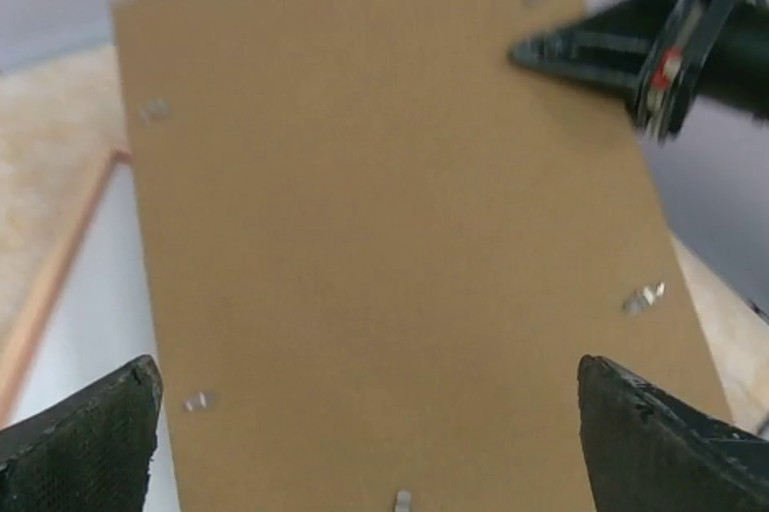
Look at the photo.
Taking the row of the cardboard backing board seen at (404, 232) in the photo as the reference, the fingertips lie below it.
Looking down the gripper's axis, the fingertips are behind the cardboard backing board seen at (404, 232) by 8.1 inches.
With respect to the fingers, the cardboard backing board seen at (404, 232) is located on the right.
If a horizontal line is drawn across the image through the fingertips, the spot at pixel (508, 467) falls below it.
